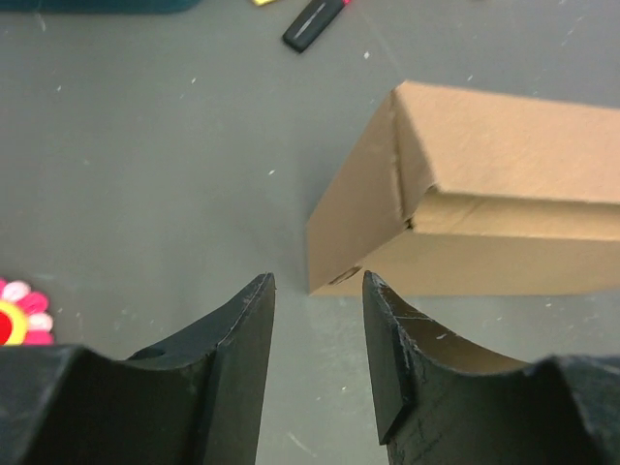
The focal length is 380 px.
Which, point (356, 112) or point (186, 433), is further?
point (356, 112)

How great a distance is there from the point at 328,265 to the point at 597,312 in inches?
11.44

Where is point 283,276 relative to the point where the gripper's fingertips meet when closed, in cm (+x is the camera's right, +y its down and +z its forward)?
(-2.6, 1.6, 15.5)

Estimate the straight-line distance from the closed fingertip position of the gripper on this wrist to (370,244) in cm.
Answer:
3.6

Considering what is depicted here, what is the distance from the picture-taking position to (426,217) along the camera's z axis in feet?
0.44

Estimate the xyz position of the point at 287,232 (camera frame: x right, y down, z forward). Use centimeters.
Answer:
(-2.3, 0.0, 31.3)

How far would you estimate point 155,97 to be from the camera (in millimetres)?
318

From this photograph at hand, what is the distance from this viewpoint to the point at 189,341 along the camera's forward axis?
82mm

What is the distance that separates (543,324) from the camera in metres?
0.34

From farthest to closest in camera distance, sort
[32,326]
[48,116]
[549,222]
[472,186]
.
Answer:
[48,116]
[32,326]
[549,222]
[472,186]

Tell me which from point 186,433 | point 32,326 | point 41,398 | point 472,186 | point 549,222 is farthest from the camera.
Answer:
point 32,326

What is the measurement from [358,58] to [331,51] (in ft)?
0.09

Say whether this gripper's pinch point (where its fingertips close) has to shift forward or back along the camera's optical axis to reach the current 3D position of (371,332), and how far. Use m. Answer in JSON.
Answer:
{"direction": "back", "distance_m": 0.024}

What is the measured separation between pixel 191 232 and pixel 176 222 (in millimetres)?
14

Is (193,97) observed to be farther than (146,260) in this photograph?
Yes

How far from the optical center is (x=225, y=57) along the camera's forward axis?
0.34m

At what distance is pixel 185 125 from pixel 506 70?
1.114 ft

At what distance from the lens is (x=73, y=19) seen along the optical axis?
1.045ft

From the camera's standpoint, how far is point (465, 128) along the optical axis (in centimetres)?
14.2

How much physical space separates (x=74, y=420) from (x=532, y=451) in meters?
0.04

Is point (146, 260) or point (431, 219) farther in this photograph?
point (146, 260)

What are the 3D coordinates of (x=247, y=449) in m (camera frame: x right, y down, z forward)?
(-0.018, 0.057, 0.099)

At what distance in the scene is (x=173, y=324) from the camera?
27.9cm

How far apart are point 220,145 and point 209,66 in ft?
0.25

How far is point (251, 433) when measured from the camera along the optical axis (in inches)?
4.08

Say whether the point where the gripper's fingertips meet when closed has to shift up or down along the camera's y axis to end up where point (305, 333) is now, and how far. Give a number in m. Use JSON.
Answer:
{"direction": "down", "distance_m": 0.060}

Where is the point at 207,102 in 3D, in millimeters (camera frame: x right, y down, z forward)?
(-93, -114, 326)
